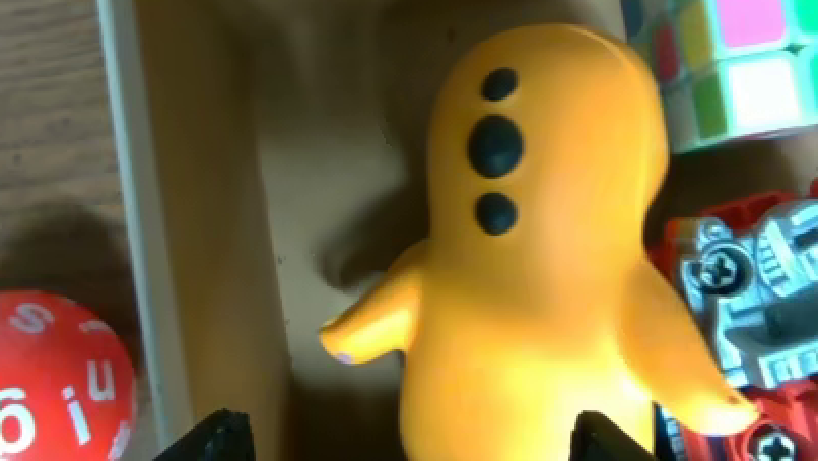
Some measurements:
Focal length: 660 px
After a left-right flip of the image, is the colour cube near x=786, y=7 to the right or left of the red ball near x=1, y=423?
left
If a vertical crop line were drawn between the red ball near x=1, y=423 and the colour cube near x=786, y=7, which side, left or right, should you keep to retain the colour cube near x=786, y=7?
right
If y counts upward from the bottom of the image, does min(y of the red ball near x=1, y=423, y of the colour cube near x=786, y=7) equal the y of the red ball near x=1, y=423?
yes
